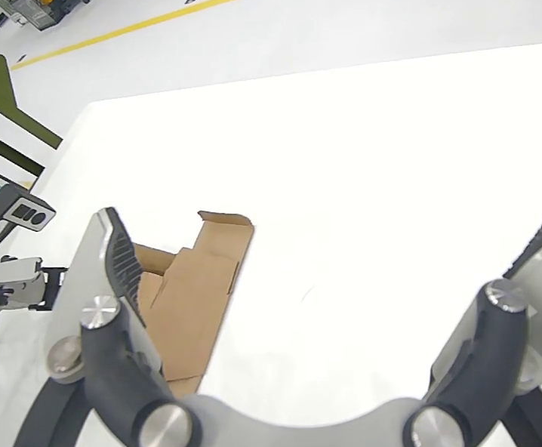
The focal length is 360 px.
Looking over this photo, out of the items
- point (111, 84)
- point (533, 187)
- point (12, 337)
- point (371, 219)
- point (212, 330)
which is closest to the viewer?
point (533, 187)

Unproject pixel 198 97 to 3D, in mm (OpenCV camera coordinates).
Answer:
(-127, -207, 596)

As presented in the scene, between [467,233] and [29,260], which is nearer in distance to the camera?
[467,233]

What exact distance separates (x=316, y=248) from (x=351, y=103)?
18.5cm

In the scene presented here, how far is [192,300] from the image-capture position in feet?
1.333

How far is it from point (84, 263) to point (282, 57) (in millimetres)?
1700

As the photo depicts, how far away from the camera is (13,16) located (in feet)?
15.571

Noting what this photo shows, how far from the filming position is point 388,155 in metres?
0.366

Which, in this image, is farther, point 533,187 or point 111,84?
point 111,84

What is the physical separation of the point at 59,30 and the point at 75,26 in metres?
0.417

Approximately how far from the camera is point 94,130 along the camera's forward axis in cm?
73.8

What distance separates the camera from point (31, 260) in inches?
15.93

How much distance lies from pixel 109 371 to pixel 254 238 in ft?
1.115

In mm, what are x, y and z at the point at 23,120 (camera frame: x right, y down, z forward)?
(-519, -214, 775)

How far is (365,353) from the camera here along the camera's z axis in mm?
304

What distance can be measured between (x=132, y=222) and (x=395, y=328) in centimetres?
40.1

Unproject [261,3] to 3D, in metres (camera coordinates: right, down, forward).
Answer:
(-0.082, -1.253, 1.956)

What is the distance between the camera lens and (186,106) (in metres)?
0.601

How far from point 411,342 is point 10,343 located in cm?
57.8

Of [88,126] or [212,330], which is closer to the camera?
[212,330]

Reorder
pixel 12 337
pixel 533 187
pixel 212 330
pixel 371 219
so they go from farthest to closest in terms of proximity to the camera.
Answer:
pixel 12 337
pixel 212 330
pixel 371 219
pixel 533 187

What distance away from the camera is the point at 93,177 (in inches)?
25.84

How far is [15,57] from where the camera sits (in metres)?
4.165
